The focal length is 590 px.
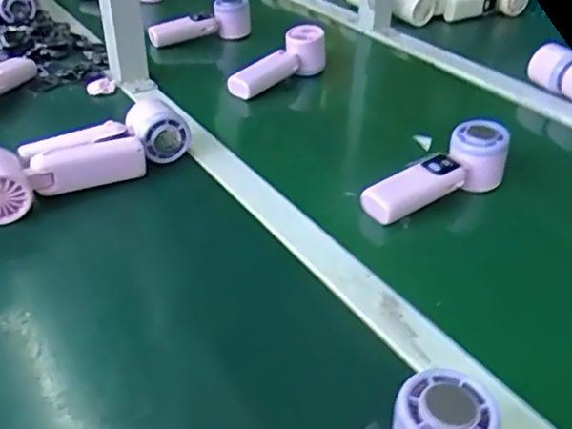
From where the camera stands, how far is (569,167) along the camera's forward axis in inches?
32.04

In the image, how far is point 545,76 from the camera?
2.608 ft

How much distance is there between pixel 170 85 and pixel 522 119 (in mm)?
582

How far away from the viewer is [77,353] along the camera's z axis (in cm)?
57.3

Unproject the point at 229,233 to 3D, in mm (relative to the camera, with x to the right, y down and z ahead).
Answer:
(-59, 19, 613)

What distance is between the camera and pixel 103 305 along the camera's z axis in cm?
57.2

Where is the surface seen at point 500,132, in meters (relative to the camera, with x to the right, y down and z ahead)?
(0.216, -0.083, 0.594)

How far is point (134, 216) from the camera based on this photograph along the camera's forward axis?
60.4 centimetres

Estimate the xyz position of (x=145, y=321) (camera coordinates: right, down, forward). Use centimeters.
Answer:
(-14.2, 10.8, 59.4)

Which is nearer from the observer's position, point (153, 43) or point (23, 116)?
point (23, 116)

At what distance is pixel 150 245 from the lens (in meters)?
0.59

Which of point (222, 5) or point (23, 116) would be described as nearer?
point (23, 116)

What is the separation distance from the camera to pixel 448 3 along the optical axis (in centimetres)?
103.4

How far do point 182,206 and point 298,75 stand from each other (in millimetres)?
309

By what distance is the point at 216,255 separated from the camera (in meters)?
0.61

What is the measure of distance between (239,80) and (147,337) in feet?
1.21

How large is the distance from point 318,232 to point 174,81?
59.4 centimetres

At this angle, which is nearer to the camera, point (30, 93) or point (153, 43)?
point (30, 93)

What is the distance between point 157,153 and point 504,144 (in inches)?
14.06

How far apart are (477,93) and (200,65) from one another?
1.697 feet

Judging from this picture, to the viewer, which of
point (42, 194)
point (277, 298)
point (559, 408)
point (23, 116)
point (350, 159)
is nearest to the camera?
point (42, 194)

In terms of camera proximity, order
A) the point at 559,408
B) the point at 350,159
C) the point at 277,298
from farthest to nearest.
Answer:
the point at 350,159
the point at 559,408
the point at 277,298

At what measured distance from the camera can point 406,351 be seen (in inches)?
17.21
